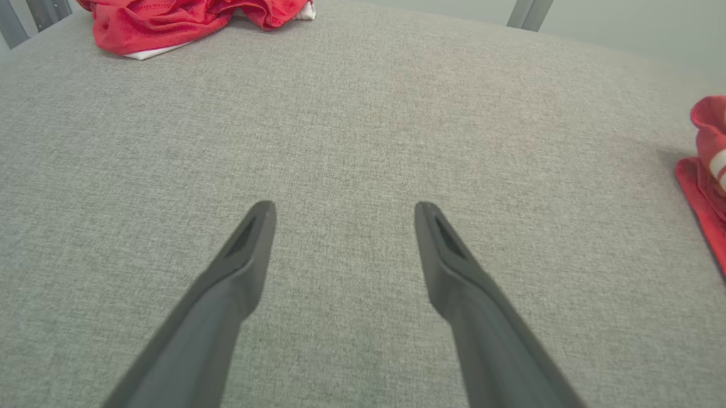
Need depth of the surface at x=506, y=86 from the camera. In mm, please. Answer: The depth of the surface at x=506, y=86 is 273 mm.
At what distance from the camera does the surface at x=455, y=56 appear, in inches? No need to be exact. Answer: The distance between the lens and the surface at x=455, y=56 is 12 in.
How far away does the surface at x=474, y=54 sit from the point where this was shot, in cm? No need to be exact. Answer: From where the picture was taken, the surface at x=474, y=54 is about 31 cm away.
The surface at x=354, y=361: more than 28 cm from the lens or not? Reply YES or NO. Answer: NO
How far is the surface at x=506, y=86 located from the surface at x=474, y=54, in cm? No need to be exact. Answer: The distance separating the surface at x=506, y=86 and the surface at x=474, y=54 is roughly 5 cm.
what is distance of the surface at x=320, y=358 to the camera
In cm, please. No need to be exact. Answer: The surface at x=320, y=358 has a depth from the camera of 13 cm.
